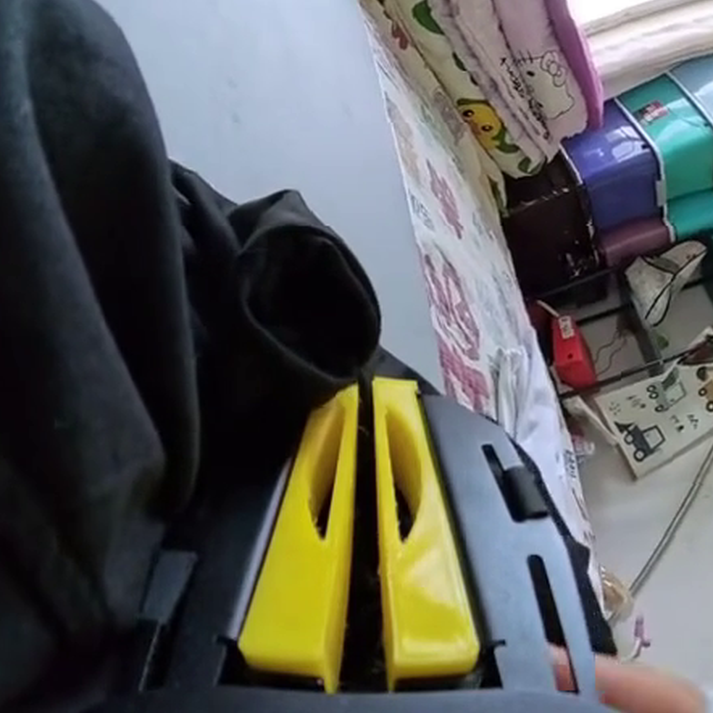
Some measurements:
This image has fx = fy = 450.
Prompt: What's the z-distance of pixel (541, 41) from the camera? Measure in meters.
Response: The camera is 1.166 m from pixel (541, 41).

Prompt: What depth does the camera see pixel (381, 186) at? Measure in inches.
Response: Roughly 18.6 in.

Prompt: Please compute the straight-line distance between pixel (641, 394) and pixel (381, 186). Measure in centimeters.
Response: They're about 216.7 cm apart.

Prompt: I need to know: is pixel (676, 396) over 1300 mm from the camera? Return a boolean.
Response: True

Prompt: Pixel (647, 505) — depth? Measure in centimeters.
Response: About 197.7 cm from the camera.

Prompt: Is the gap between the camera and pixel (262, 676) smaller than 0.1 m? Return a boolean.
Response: True

